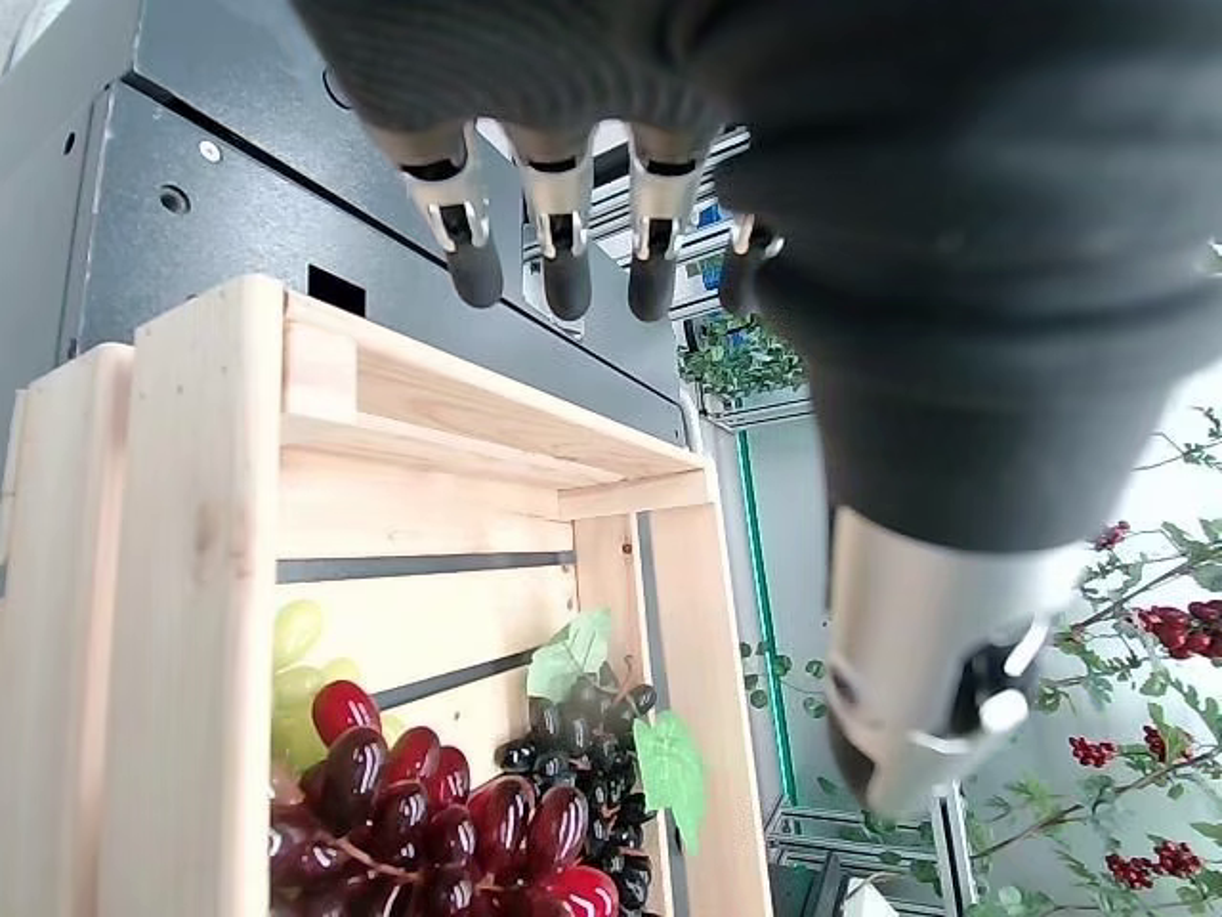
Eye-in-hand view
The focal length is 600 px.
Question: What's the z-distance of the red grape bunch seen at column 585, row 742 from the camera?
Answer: 370 millimeters.

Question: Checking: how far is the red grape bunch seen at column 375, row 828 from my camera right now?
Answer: 184 millimeters.

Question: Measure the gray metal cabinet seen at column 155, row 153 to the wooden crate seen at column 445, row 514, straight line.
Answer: 216 millimeters.

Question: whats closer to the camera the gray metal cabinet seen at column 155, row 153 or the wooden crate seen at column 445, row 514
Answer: The gray metal cabinet.

